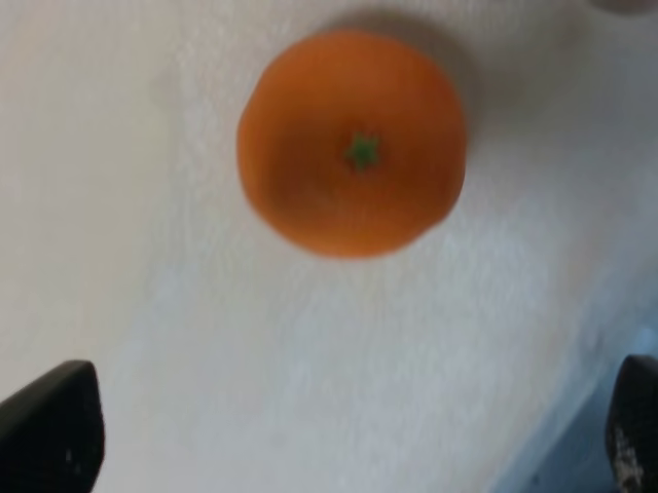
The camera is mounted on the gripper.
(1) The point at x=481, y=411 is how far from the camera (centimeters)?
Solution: The camera is 23.8 cm from the point at x=481, y=411.
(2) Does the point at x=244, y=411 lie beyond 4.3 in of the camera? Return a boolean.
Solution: True
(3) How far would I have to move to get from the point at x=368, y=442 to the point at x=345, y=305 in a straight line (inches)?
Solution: About 2.2 in.
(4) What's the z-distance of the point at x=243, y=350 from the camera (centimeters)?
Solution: That's 22.7 cm.
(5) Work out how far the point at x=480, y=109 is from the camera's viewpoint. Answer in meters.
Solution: That's 0.211 m.
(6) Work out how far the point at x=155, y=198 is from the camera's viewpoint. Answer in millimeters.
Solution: The camera is 214 mm from the point at x=155, y=198.
